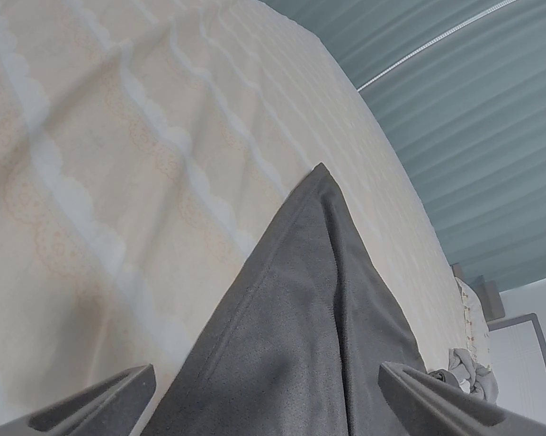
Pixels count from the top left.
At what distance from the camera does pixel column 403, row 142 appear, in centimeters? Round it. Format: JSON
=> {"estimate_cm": 129}
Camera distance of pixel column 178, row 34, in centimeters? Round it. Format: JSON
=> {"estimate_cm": 21}
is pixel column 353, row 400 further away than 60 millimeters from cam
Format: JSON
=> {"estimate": true}
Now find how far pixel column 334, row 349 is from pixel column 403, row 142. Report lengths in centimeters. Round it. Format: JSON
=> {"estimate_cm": 143}
